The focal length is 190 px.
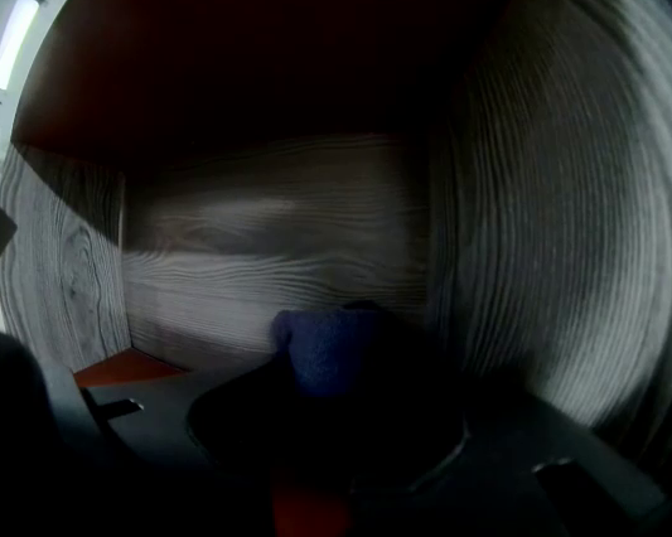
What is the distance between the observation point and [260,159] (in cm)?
12.5

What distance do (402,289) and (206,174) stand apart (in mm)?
179

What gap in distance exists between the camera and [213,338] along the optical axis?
142mm

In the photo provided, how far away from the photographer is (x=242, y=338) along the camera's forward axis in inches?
5.48

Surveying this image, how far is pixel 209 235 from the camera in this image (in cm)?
13.5

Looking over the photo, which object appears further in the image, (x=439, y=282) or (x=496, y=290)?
(x=439, y=282)

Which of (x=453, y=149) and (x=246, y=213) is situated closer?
(x=453, y=149)

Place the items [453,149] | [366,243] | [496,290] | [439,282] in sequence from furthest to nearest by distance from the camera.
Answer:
[366,243] > [439,282] > [453,149] > [496,290]

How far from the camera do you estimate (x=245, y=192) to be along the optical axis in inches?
5.04

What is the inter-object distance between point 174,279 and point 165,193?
0.269 ft

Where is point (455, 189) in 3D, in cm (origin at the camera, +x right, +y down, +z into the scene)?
(5.9, -3.8, 8.1)

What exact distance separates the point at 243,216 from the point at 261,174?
3.4cm

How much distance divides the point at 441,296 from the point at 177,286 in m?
0.207

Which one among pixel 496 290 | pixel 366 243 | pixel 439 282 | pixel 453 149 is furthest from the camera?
pixel 366 243

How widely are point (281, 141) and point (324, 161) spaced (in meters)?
0.038

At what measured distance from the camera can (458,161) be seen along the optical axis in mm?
75

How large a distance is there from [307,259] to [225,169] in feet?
0.326

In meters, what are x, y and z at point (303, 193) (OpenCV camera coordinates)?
(-0.023, -0.052, 0.125)

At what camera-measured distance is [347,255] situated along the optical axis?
12.6 centimetres

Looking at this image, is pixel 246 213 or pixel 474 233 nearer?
pixel 474 233

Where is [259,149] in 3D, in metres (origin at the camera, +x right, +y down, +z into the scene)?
(-0.058, -0.090, 0.124)

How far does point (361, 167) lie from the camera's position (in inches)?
4.69

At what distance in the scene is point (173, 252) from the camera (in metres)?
0.140
